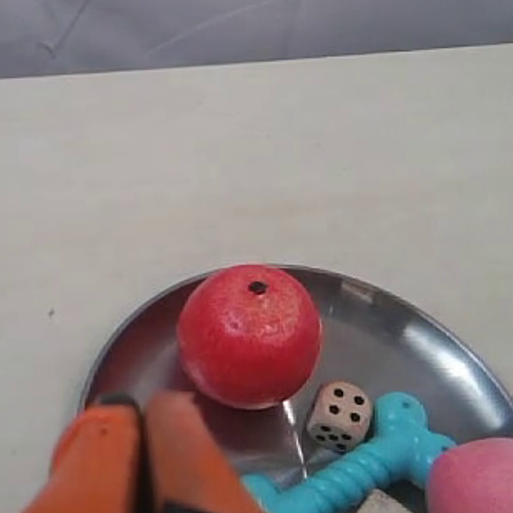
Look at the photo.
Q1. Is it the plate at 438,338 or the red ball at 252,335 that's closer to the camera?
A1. The red ball

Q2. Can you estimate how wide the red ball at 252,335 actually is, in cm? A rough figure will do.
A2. 8 centimetres

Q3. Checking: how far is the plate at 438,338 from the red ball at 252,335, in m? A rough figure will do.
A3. 0.15 metres

